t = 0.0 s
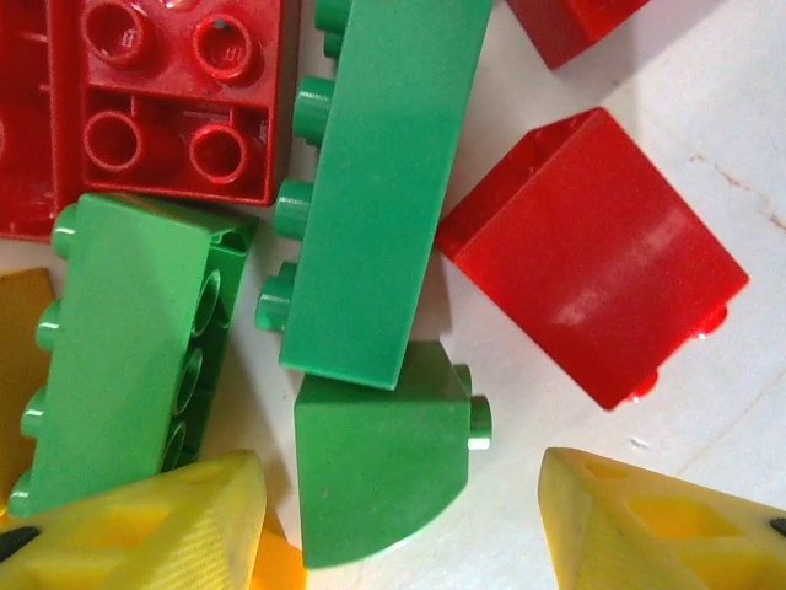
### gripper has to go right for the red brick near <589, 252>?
yes

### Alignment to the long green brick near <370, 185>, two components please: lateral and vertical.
0 cm left and 6 cm up.

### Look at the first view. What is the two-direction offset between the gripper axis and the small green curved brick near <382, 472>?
Shift 0 cm left and 1 cm up.

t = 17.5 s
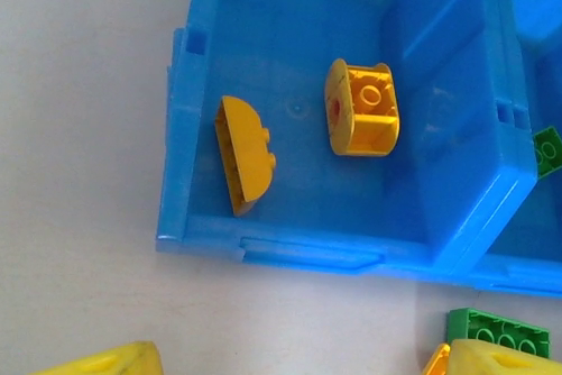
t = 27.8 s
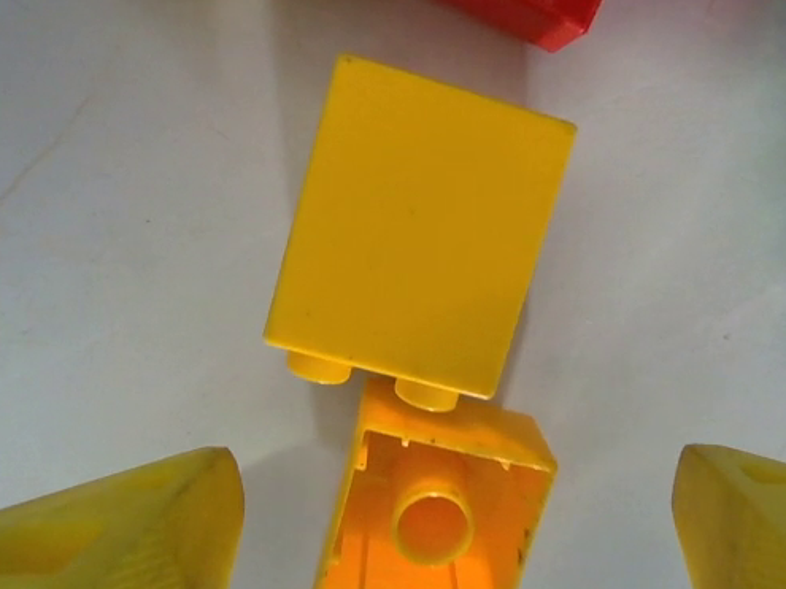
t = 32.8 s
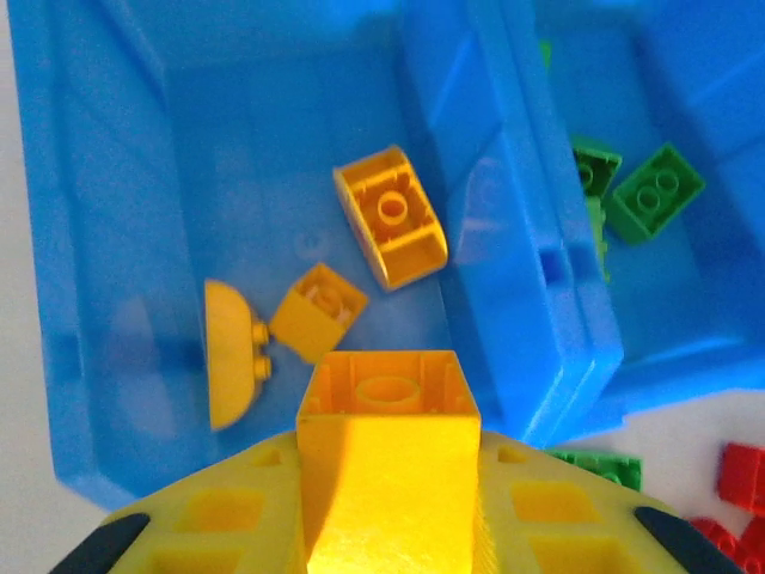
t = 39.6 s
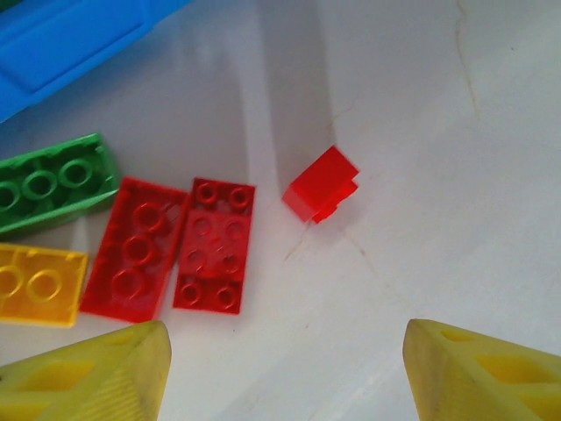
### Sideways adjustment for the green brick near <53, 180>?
11 cm left to line up with the green brick near <53, 180>.

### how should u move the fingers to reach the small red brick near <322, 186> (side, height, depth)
Shift 2 cm right, 1 cm up and 9 cm forward.

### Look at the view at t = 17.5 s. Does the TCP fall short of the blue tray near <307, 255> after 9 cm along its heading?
yes

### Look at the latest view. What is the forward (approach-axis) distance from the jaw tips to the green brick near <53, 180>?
I'd say 8 cm.

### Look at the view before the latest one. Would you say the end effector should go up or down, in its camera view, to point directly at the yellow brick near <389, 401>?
Up, in the image.

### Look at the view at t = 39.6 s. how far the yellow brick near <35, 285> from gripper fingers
roughly 12 cm

